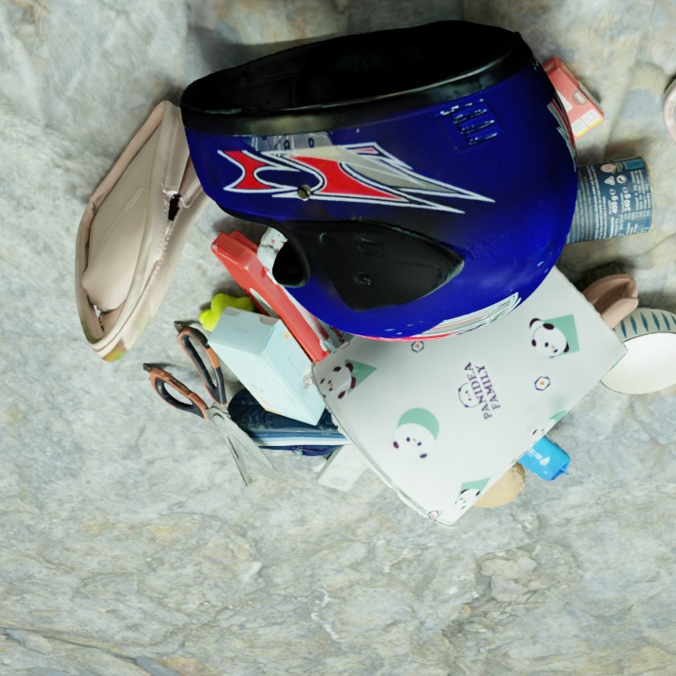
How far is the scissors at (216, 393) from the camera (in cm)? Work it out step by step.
Opposite edges: (176, 336), (251, 480)
Physical size across the line of sight: about 19.8 cm
Size in pixels = sqrt((251 - 176)^2 + (480 - 336)^2) = 162 px
Focal length: about 860 px
Depth = focal length * physical size / size in pixels = 860 * 19.8 / 162 = 105.1 cm
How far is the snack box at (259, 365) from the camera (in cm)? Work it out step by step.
Opposite edges: (223, 310), (320, 418)
Physical size across the line of sight: about 16.6 cm
Size in pixels = sqrt((320 - 223)^2 + (418 - 310)^2) = 145 px
Depth = focal length * physical size / size in pixels = 860 * 16.6 / 145 = 98.5 cm
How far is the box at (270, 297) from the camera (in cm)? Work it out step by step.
Opposite edges: (219, 235), (330, 353)
Physical size across the line of sight: about 17.9 cm
Size in pixels = sqrt((330 - 219)^2 + (353 - 235)^2) = 162 px
Depth = focal length * physical size / size in pixels = 860 * 17.9 / 162 = 95.0 cm
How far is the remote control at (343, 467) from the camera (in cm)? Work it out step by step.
Opposite edges: (354, 445), (320, 484)
Physical size across the line of sight: about 7.1 cm
Size in pixels = sqrt((354 - 320)^2 + (484 - 445)^2) = 52 px
Depth = focal length * physical size / size in pixels = 860 * 7.1 / 52 = 117.4 cm
